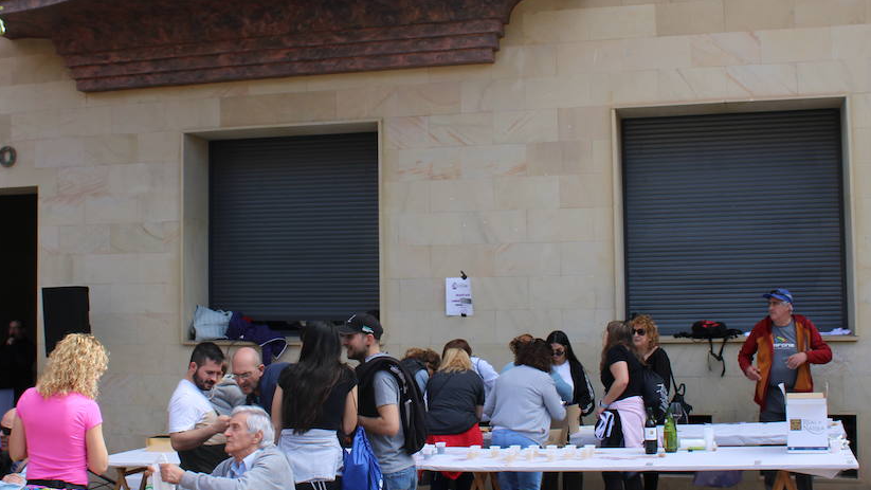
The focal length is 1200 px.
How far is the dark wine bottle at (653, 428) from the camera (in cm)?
821.1
